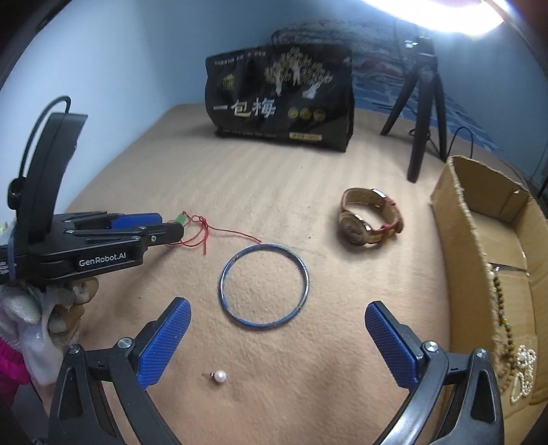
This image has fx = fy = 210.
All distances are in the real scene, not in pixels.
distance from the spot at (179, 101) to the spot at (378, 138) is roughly 22.7 in
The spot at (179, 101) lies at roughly 19.9 in from the camera.
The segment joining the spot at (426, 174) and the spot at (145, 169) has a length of 17.5 in.
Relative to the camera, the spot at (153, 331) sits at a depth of 2.9 in.
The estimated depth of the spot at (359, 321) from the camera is 5.2 in.
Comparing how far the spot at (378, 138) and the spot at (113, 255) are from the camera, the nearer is the spot at (113, 255).
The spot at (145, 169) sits 12.0 in from the camera.
